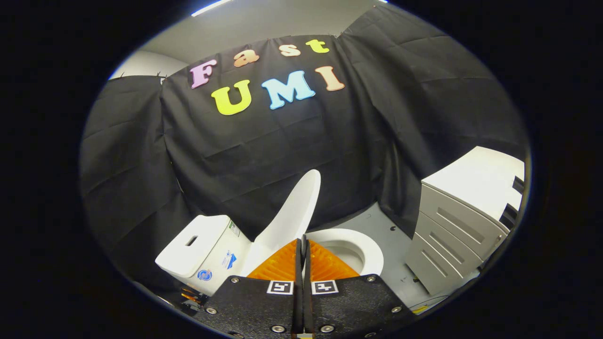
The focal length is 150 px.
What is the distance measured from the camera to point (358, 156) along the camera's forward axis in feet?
3.886

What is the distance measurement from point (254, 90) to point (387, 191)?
4.663 ft

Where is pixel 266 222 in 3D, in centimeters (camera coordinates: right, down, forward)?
(-30.8, 41.9, 113.8)

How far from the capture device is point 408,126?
809mm

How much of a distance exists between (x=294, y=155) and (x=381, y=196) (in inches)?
32.17

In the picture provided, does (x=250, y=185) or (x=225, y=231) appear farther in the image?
(x=250, y=185)

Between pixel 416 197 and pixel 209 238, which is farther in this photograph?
pixel 416 197

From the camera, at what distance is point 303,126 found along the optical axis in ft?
3.537

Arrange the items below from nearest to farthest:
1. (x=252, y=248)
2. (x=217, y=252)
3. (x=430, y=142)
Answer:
1. (x=217, y=252)
2. (x=252, y=248)
3. (x=430, y=142)

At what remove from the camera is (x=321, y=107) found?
3.524 feet

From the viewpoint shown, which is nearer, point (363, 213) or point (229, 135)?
point (229, 135)

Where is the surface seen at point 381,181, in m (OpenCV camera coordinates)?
(0.640, 0.054, 1.199)

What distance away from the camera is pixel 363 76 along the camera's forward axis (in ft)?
3.065

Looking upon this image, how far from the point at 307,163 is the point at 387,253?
88.8cm

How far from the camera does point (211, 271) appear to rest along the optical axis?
276mm

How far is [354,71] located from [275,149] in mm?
1030

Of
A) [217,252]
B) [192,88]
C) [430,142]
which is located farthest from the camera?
[192,88]

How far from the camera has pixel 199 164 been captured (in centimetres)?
95.8

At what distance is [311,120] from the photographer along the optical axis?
107.8 centimetres

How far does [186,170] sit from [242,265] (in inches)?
35.91

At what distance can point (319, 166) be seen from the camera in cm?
113.6

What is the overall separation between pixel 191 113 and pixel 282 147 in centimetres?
83.3

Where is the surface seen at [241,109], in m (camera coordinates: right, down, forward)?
(-0.486, -0.578, 0.998)
